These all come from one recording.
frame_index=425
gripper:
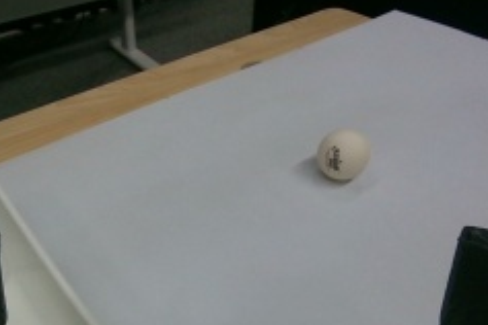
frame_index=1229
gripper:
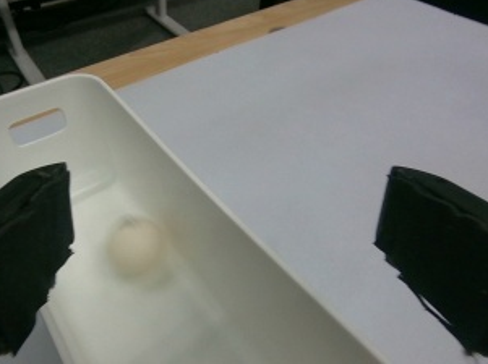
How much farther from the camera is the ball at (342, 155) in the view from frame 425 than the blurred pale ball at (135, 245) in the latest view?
89 millimeters
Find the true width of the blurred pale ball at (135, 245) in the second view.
roughly 41 millimeters
